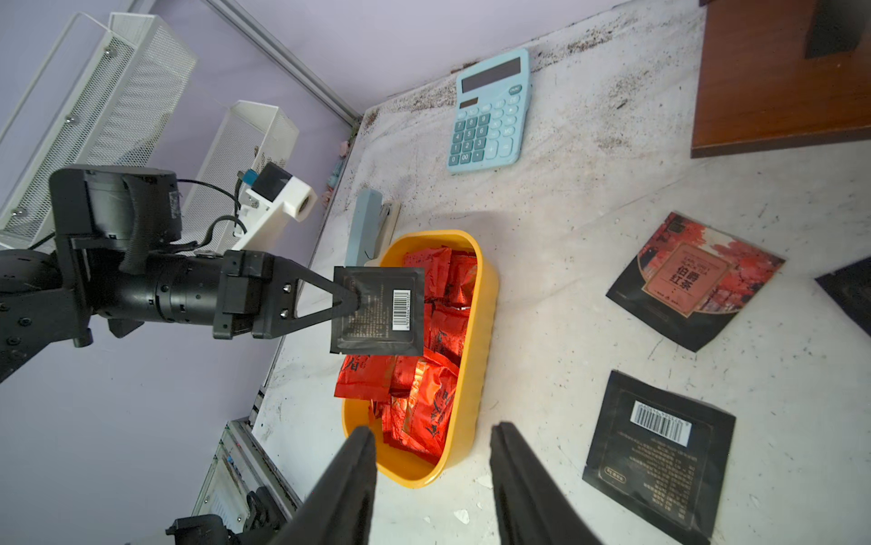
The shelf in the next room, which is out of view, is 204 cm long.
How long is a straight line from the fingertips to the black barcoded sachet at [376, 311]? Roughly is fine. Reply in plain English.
The gap is 199 millimetres.
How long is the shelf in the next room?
204 cm
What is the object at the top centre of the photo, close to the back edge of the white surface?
It is a light blue calculator.
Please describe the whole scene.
A black robot arm is holding a dark square packet above a yellow container of shiny red packets on a white, marked surface. More flat packets lie to the right, and a light blue calculator sits near the back. A pale wall with white mesh holders is on the left, and two dark gripper fingers show at the bottom edge.
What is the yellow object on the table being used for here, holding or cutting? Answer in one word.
Holding
